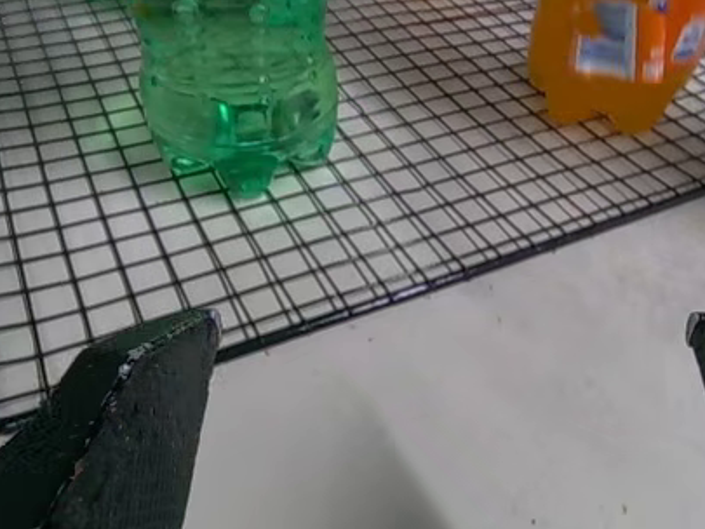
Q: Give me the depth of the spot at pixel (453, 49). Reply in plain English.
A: The depth at the spot at pixel (453, 49) is 31.8 centimeters.
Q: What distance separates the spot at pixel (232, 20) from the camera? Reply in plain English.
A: The estimated depth of the spot at pixel (232, 20) from the camera is 18.8 centimeters.
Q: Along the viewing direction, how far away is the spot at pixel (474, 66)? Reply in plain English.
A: The spot at pixel (474, 66) has a depth from the camera of 30.5 centimeters.
